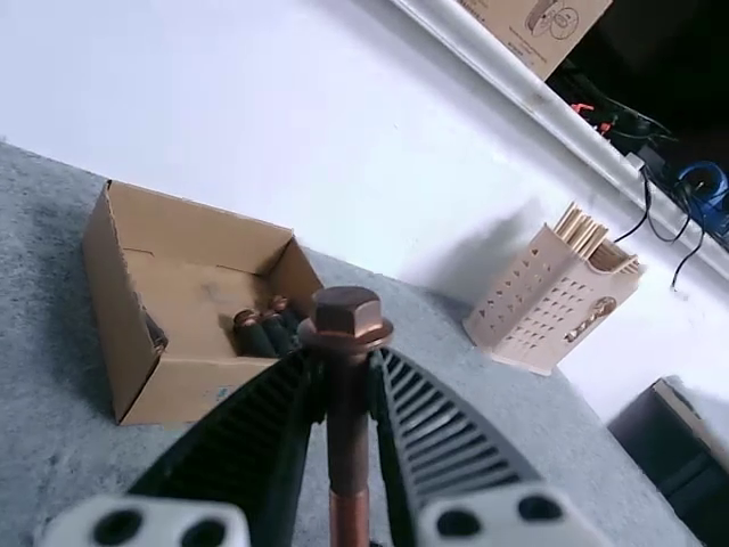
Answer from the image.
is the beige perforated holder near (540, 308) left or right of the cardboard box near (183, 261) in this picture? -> right
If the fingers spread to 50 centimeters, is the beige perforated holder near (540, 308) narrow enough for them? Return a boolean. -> true
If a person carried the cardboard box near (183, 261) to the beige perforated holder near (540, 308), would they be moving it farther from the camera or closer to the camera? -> farther
